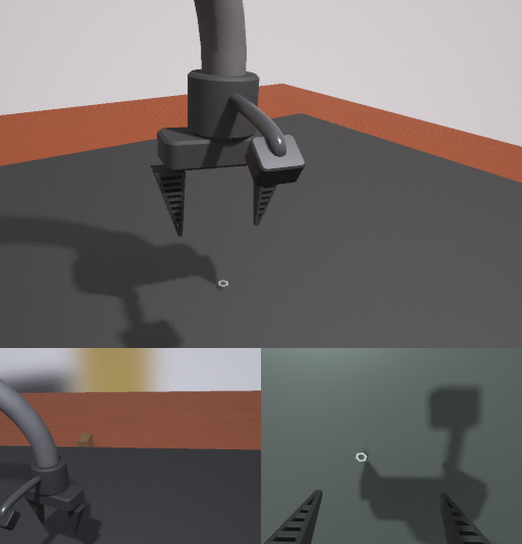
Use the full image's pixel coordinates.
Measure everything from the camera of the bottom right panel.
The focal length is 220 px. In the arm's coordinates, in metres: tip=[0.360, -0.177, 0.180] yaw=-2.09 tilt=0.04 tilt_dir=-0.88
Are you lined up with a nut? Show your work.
Nut: at (361, 458)
Spot straight below the gripper: (380, 423)
Gap right in the picture ~ -0.023 m
Gap up in the picture ~ -0.048 m
Picture right, in the arm's axes = (cos(yaw), sin(yaw)) = (cos(-2.09), sin(-2.09)) = (-0.496, -0.868)
Picture up, in the arm's axes = (-sin(yaw), cos(yaw)) = (0.868, -0.496)
Move = gap right * picture right + gap up * picture up = -0.023 * (-0.496, -0.868) + (-0.048) * (0.868, -0.496) = (-0.030, 0.044) m
Goal = tip + move = (0.360, -0.177) + (-0.030, 0.044) = (0.330, -0.133) m
Distance to move = sqrt((-0.030)**2 + 0.044**2) = 0.053 m
Lined up (within 0.02 m)? 0.053 >= 0.02, so no
